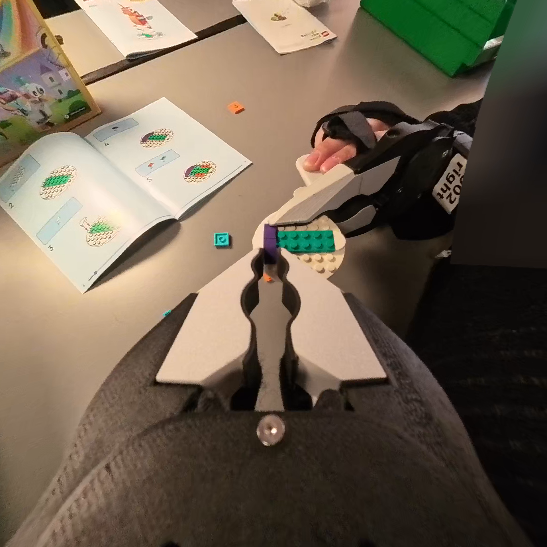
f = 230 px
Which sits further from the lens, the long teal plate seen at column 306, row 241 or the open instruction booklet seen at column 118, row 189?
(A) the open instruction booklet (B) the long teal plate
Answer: (A) the open instruction booklet
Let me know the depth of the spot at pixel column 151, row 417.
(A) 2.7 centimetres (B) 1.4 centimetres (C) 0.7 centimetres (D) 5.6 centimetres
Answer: (D) 5.6 centimetres
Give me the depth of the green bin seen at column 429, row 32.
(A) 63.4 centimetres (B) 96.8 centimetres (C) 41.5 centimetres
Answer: (C) 41.5 centimetres
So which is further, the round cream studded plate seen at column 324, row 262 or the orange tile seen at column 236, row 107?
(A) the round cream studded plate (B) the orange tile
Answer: (B) the orange tile
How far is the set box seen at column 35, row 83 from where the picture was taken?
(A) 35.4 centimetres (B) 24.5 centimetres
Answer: (B) 24.5 centimetres
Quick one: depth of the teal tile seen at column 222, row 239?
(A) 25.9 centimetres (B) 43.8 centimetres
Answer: (A) 25.9 centimetres
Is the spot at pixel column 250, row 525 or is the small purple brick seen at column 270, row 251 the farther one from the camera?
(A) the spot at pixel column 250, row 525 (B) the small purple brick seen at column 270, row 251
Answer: (B) the small purple brick seen at column 270, row 251
